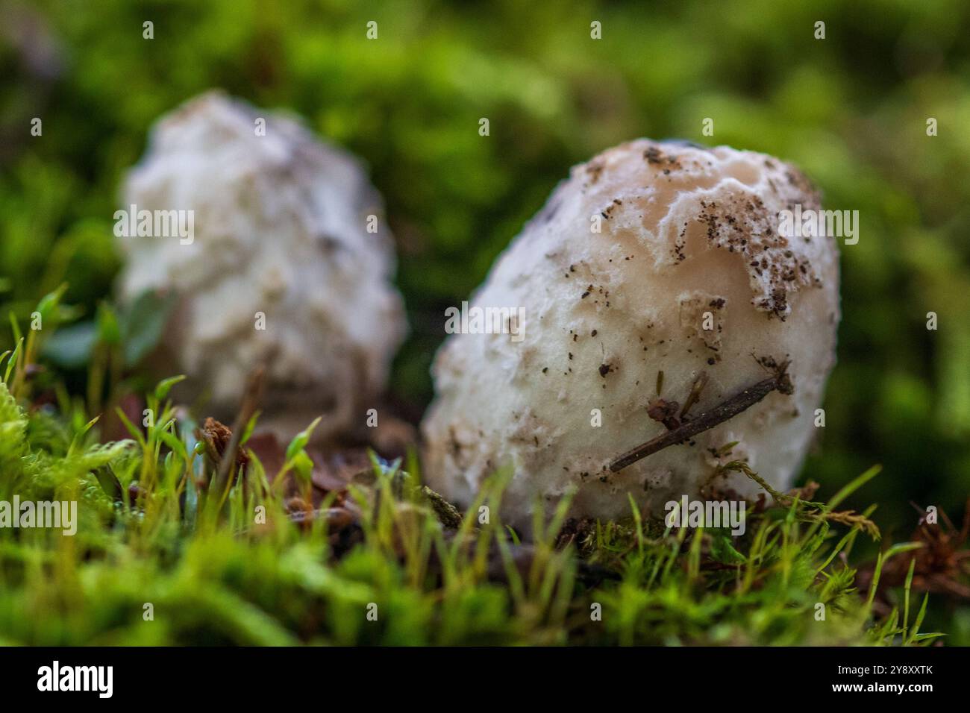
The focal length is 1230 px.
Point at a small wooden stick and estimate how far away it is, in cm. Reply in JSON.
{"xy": [708, 418], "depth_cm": 12.3}
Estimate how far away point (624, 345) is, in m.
0.124
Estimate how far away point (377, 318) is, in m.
0.163
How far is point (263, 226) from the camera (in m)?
0.156
